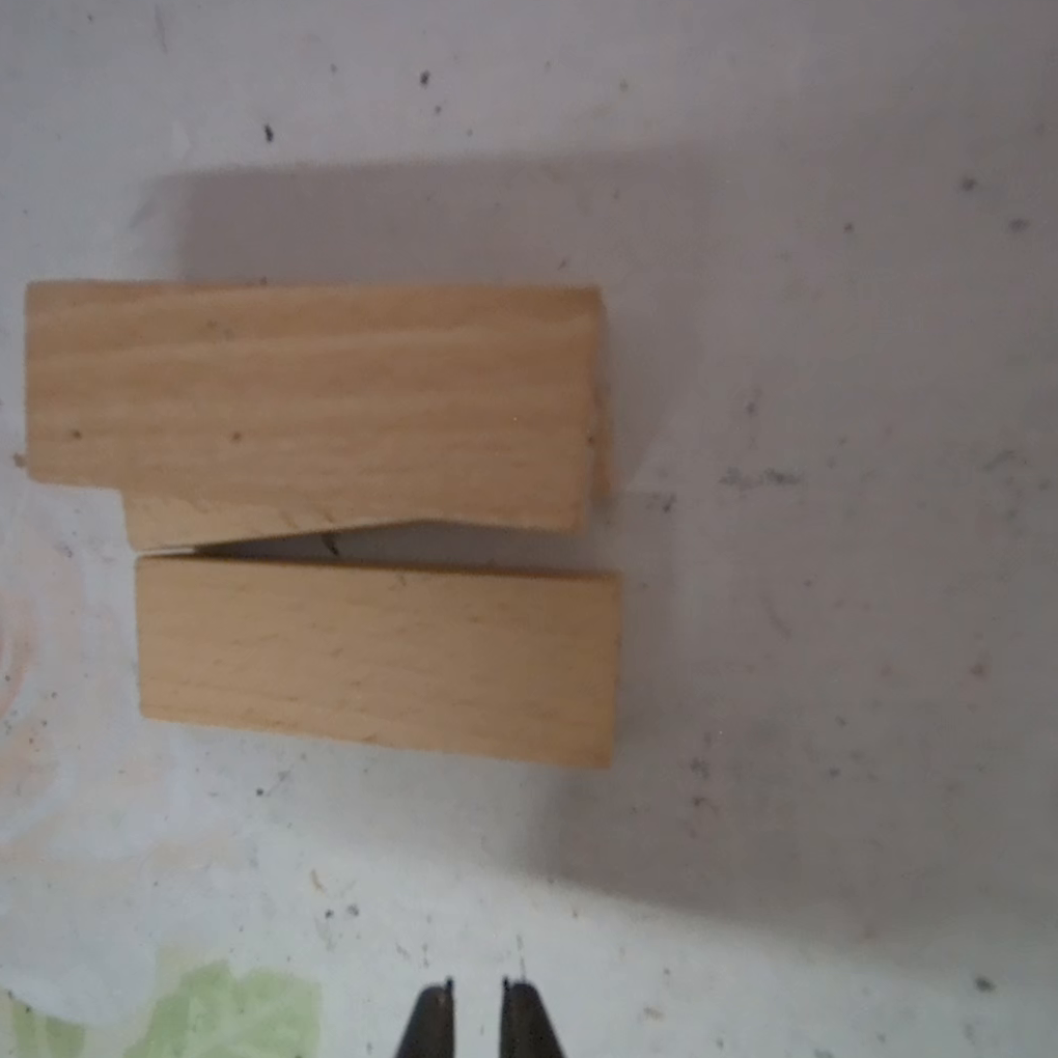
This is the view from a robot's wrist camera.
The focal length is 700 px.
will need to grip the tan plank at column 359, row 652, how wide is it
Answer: 24mm
